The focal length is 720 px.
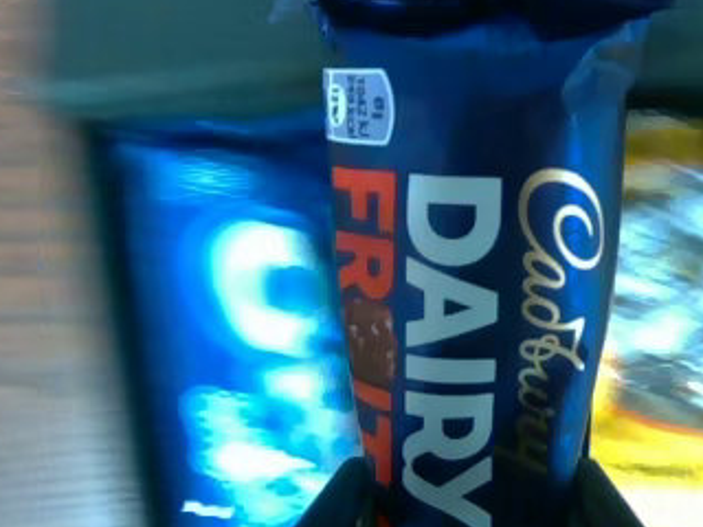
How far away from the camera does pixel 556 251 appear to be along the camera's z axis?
0.072 m

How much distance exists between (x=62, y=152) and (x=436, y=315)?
0.183 meters

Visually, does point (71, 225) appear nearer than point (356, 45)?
No

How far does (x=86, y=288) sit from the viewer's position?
229 millimetres

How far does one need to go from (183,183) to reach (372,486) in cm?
9.4

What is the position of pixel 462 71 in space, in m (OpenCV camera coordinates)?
(0.011, -0.019, 0.069)

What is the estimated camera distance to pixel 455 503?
7.8 cm

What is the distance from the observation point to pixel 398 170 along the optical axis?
7.3 cm

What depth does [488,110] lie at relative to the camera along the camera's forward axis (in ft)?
0.227

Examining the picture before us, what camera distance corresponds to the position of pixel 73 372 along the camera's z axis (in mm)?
231

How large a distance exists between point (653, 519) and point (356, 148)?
0.136m

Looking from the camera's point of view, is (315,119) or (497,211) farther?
(315,119)

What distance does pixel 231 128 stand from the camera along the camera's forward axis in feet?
0.521

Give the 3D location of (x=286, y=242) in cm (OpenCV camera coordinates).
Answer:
(-1.3, -0.4, 15.4)

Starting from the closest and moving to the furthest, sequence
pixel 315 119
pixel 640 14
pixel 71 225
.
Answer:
pixel 640 14
pixel 315 119
pixel 71 225

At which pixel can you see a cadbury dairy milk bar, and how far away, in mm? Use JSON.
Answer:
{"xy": [482, 178], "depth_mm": 71}

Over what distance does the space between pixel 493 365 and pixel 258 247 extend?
0.088 m

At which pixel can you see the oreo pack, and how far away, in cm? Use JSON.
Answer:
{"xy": [229, 354], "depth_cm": 15.7}

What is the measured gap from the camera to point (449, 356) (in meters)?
0.075
